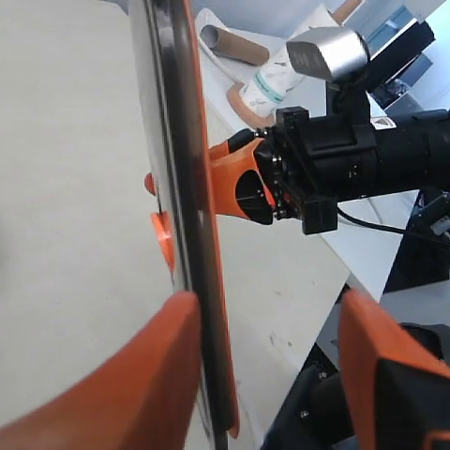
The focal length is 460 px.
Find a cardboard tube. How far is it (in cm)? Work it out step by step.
Position in the image: (223, 42)
Edges: (229, 57), (238, 35)
Apparent size = √((238 - 229)² + (57 - 35)²) = 24 px
Actual size ≈ 5.7 cm
Distance from the camera = focal length × actual size / apparent size = 460 × 5.7 / 24 = 109.2 cm
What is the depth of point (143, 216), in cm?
58.4
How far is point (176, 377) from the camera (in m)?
0.092
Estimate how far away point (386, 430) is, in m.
0.081
